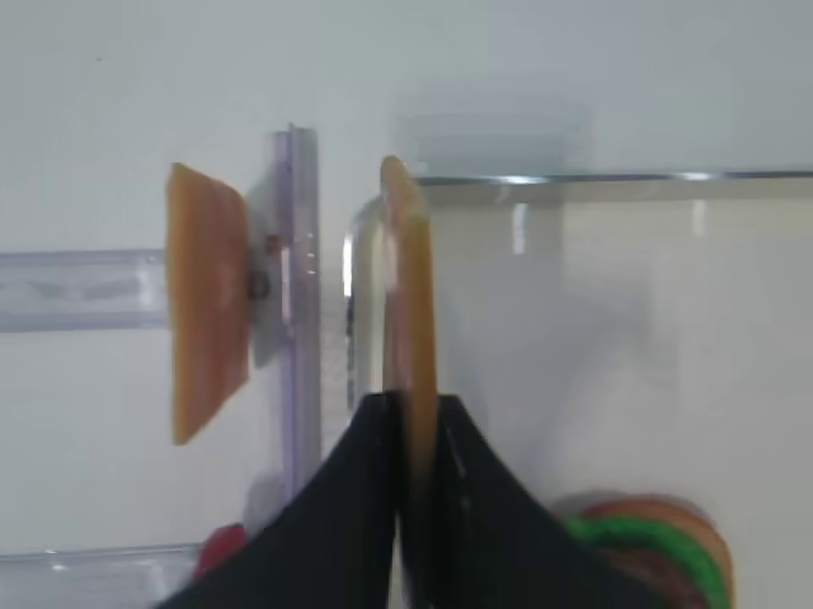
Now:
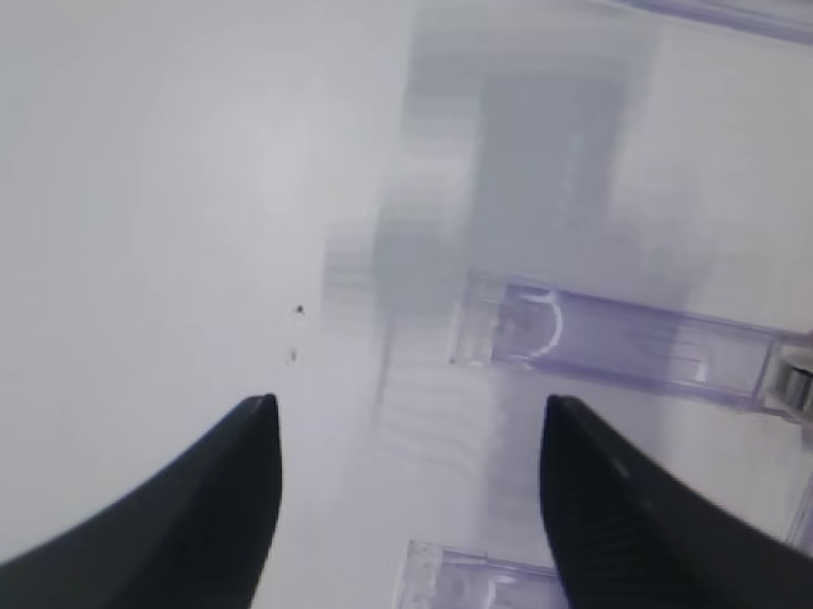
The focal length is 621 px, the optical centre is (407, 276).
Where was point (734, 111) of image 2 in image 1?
[103, 376]
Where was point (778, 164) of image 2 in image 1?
[155, 408]
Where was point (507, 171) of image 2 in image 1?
out of view
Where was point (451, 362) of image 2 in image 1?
out of view
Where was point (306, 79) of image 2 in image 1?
out of view
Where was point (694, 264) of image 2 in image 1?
[117, 504]
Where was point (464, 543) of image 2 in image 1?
out of view
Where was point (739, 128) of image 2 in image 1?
[112, 389]
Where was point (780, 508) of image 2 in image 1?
out of view
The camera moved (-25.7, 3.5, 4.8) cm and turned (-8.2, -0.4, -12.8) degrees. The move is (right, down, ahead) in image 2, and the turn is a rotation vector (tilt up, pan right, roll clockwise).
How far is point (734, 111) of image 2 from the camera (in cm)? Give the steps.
Same point in image 1: (103, 376)
Lens distortion: small
Corrected for the turn = (103, 376) rotated by (8.2, 0.4, 12.8) degrees = (105, 218)
Parallax in x = 105 - 734 = -629 px
Pixels from centre = 105 - 407 = -302 px
Depth = (focal length × move right - pixels from centre × move ahead) / parallax = (621 × (-25.7) - (-302) × 4.8) / (-629) = (-15959.7 - (-1449.6)) / (-629) = -14510.1 / (-629) = 23.1 cm
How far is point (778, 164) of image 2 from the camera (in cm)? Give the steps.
Same point in image 1: (155, 408)
Lens distortion: small
Corrected for the turn = (155, 408) rotated by (8.2, 0.4, 12.8) degrees = (151, 261)
Parallax in x = 151 - 778 = -627 px
Pixels from centre = 151 - 407 = -256 px
Depth = (focal length × move right - pixels from centre × move ahead) / parallax = (621 × (-25.7) - (-256) × 4.8) / (-627) = (-15959.7 - (-1228.8)) / (-627) = -14730.9 / (-627) = 23.5 cm
